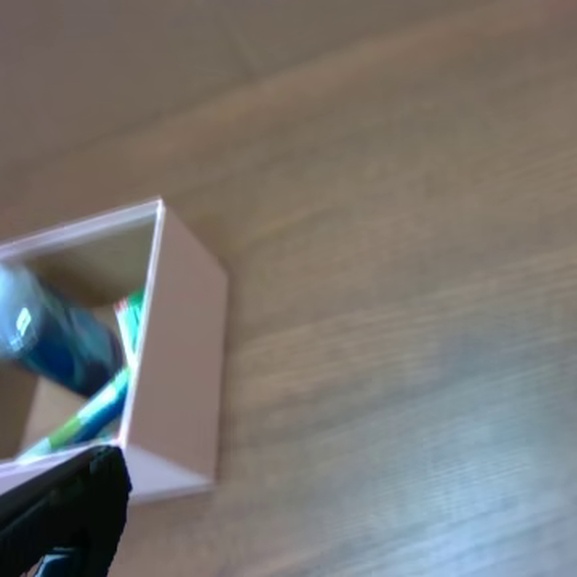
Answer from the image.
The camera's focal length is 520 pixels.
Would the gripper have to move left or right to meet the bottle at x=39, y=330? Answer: left
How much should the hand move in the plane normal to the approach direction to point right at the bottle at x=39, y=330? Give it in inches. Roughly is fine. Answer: left by 9 / down by 4
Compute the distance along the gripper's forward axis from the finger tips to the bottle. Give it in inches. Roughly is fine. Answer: 10
